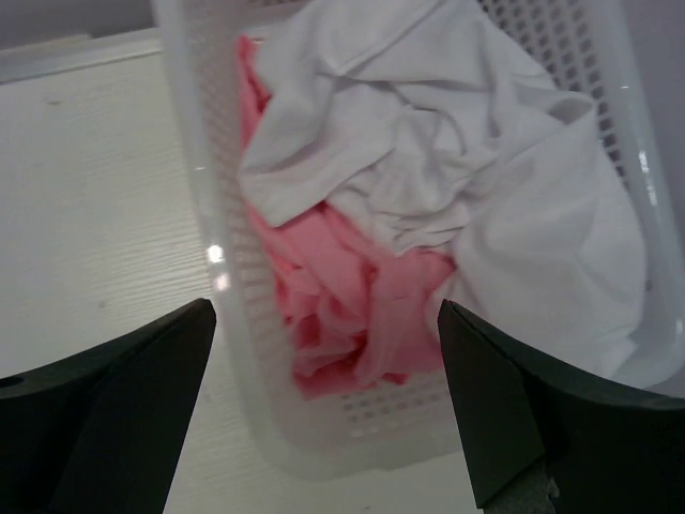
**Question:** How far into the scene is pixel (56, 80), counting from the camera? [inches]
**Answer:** 12.4

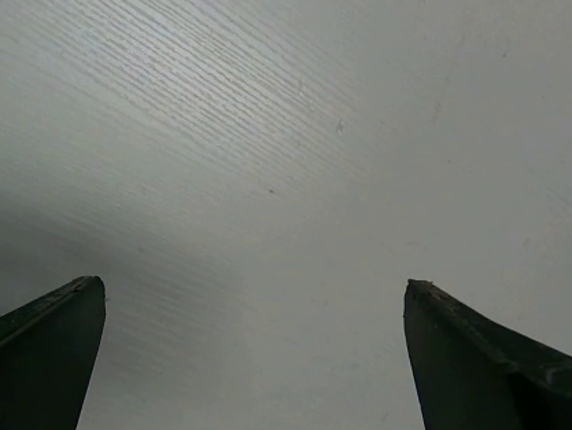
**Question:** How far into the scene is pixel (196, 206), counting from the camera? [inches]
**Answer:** 10.7

